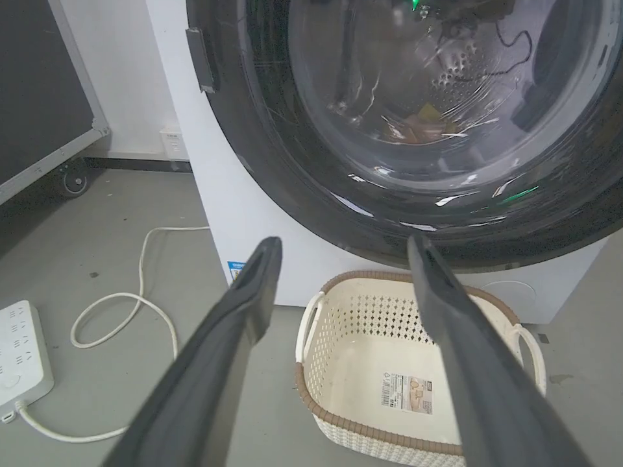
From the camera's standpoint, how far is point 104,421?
533 millimetres

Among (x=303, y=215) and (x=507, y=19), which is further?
(x=303, y=215)

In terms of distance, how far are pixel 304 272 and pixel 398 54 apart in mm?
365

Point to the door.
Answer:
[299,195]

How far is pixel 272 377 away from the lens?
0.56 metres

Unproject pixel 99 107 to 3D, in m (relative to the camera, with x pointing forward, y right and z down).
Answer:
(1.059, -0.674, -0.401)

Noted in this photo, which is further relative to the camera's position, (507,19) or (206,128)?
(206,128)

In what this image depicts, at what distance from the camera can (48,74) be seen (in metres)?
0.89

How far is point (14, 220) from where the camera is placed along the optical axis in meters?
1.01

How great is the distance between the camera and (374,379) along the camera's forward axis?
534mm

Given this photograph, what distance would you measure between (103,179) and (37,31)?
0.47m

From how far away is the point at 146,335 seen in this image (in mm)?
652

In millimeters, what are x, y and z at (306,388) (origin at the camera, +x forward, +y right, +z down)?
(384, -5, 185)

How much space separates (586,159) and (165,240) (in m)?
0.90

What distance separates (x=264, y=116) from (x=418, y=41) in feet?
0.65

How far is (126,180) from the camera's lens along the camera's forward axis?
115.1 centimetres

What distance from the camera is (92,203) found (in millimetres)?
1053

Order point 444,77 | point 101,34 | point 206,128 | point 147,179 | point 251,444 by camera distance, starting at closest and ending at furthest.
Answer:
point 444,77 < point 206,128 < point 251,444 < point 101,34 < point 147,179
